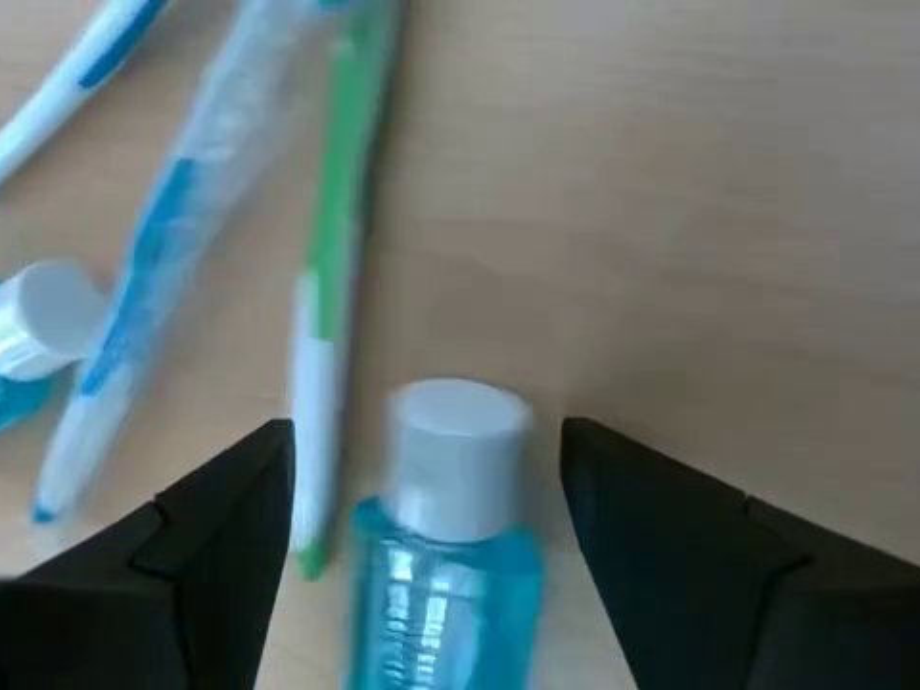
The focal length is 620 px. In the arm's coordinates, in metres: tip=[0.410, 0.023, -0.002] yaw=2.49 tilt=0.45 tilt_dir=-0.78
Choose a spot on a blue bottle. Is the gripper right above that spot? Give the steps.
Blue bottle: pixel (441, 556)
Where the gripper would land: (436, 445)
Offset right in the image: about 0.006 m
Offset up in the image: about -0.014 m
Image right, in the arm's axes = (cos(yaw), sin(yaw)) = (cos(2.49), sin(2.49)) = (-0.795, 0.606)
Image up, in the arm's axes = (-sin(yaw), cos(yaw)) = (-0.606, -0.795)
Move = offset right * image right + offset up * image up = 0.006 * (-0.795, 0.606) + (-0.014) * (-0.606, -0.795) = (0.004, 0.015) m
Goal = tip + move = (0.410, 0.023) + (0.004, 0.015) = (0.414, 0.038) m
Distance to move = sqrt(0.004^2 + 0.015^2) = 0.016 m
Lined up (within 0.02 m)? 0.016 < 0.02, so yes
